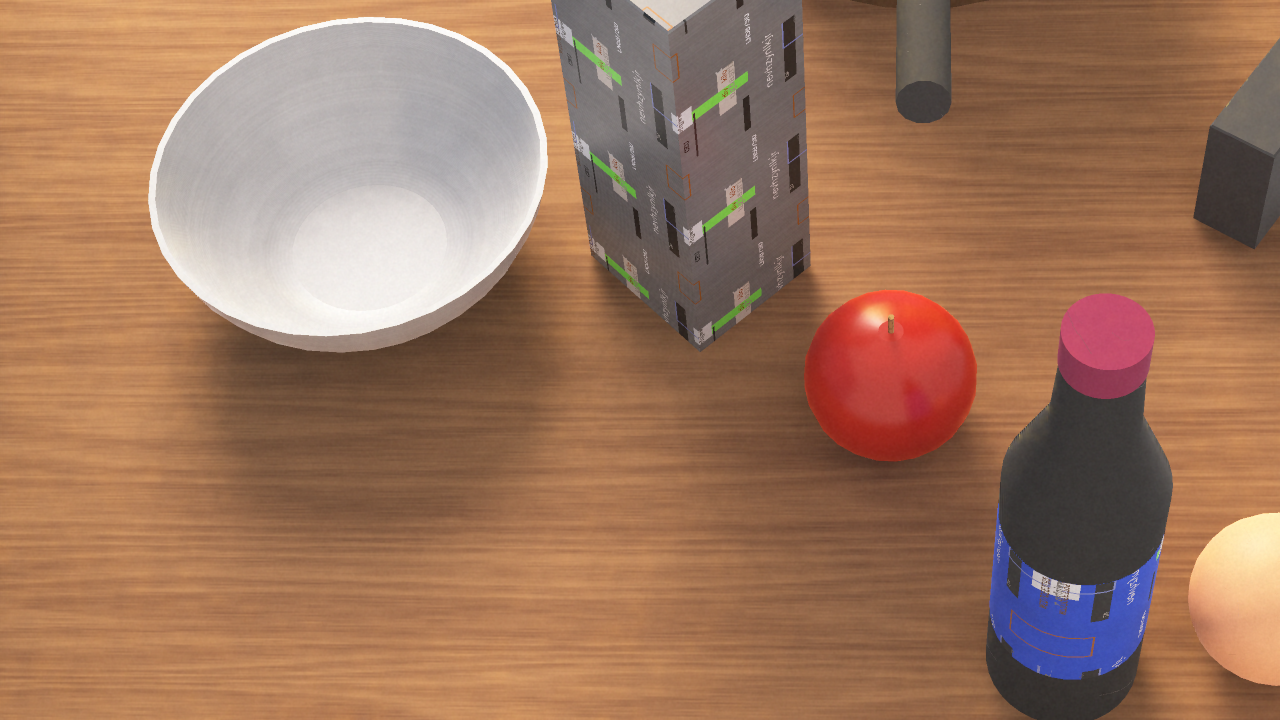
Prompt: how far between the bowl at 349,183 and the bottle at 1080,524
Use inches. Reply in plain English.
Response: Just about 17.0 inches.

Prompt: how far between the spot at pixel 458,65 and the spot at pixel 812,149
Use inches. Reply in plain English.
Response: Just about 6.6 inches.

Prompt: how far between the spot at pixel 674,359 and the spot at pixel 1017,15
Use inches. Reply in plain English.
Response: Just about 9.8 inches.

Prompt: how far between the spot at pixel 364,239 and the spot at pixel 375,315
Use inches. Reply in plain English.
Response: Just about 1.7 inches.

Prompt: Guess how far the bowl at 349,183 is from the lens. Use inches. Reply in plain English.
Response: 45.1 inches or so.

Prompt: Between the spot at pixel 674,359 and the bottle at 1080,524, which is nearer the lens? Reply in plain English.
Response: The bottle at 1080,524 is the nearer one.

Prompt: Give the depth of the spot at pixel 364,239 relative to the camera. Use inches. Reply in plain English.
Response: It's roughly 44.4 inches from the lens.

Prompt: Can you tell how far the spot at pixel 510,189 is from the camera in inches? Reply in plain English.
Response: 43.8 inches from the camera.

